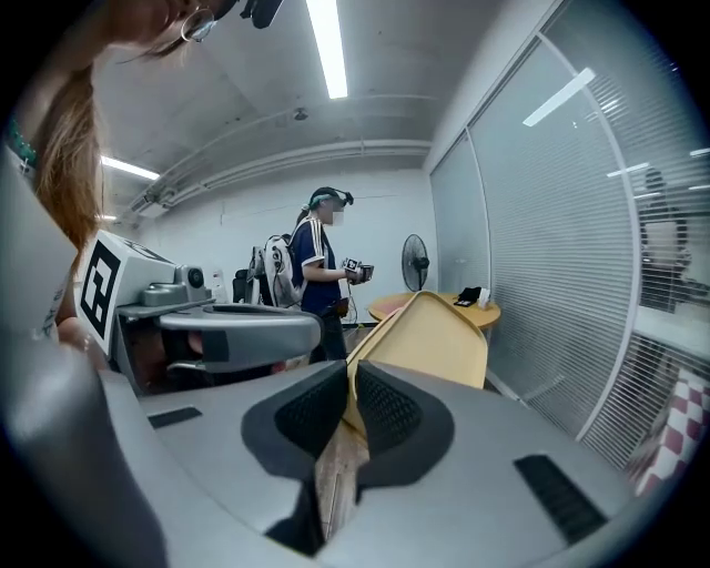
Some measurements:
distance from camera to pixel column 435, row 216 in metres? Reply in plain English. Somewhere near 2.26 meters.
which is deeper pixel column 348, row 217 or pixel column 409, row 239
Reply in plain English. Farther: pixel column 348, row 217
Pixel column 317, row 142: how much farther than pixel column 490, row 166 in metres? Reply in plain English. Roughly 1.28 meters.
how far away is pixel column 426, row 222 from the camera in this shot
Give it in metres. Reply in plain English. I'd say 2.44 meters.
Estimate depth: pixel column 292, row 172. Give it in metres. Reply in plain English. 2.52 meters, roughly.
